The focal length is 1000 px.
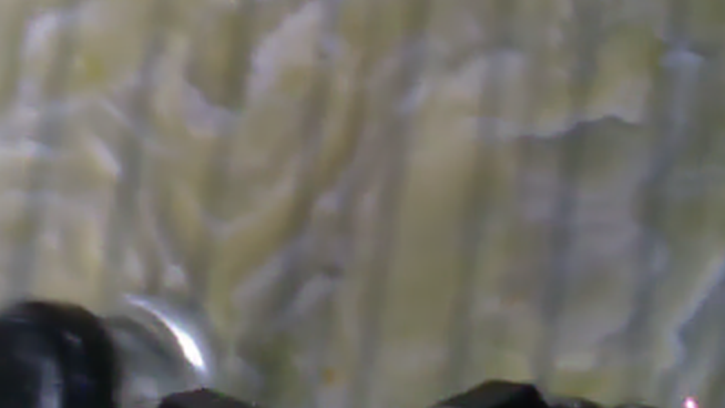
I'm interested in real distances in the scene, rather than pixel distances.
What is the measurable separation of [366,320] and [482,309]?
5.3 centimetres

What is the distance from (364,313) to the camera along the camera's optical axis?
465 mm

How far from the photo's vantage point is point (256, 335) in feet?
1.52

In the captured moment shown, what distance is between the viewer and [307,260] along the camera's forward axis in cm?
46.4

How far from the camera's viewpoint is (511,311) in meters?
0.47

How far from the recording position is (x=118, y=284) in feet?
1.52

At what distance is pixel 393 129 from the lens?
0.47 metres

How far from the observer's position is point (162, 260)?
1.520 feet

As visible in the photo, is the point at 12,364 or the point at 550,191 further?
the point at 550,191

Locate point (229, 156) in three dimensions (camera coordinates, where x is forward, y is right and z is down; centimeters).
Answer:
(46.4, -6.2, -2.2)

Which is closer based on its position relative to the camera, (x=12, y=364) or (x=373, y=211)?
(x=12, y=364)

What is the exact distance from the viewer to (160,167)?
463 mm

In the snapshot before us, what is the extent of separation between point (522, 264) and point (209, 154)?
15.3cm

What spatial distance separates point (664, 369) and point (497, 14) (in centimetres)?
18.0

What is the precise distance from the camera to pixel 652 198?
18.36 inches

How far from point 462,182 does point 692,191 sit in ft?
0.35

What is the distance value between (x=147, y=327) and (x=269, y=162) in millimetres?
109

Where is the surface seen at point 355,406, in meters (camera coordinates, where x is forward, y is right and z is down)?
(0.465, -0.003, 0.092)

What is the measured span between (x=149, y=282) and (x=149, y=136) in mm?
67

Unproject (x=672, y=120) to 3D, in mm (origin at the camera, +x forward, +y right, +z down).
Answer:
(466, 145, -39)
